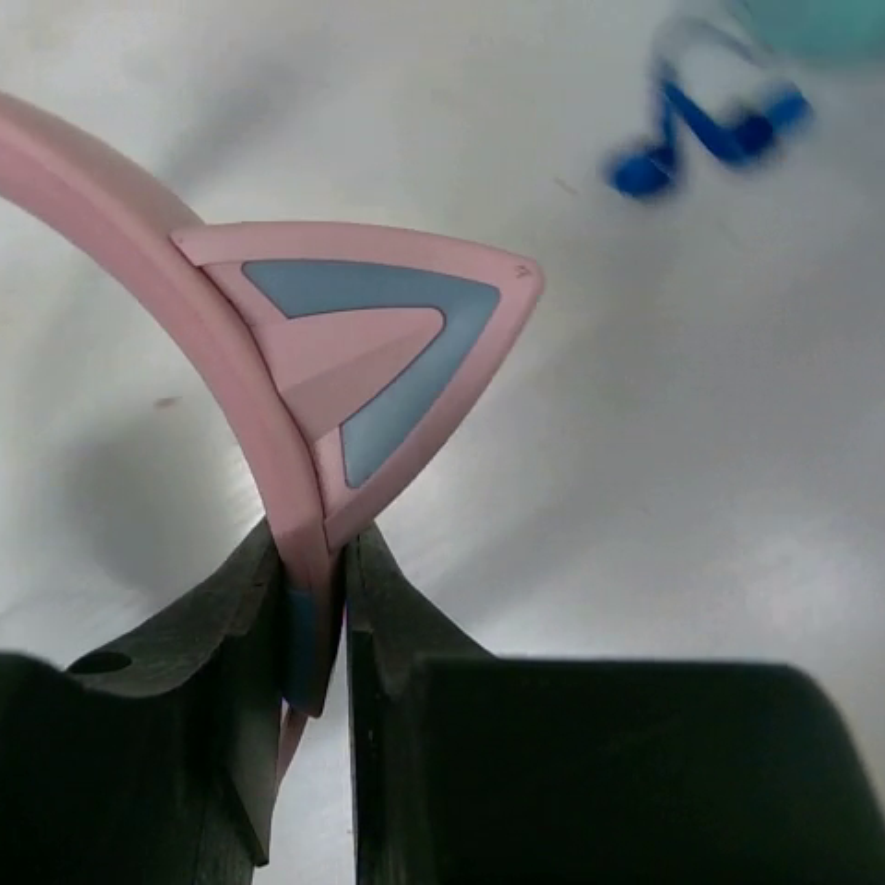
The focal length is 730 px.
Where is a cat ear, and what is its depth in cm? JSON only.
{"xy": [386, 327], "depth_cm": 10.7}
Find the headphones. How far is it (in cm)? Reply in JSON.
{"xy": [648, 174], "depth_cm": 20.3}
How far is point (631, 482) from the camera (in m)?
0.214
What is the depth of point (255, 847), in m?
0.092
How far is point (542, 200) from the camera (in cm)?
21.1
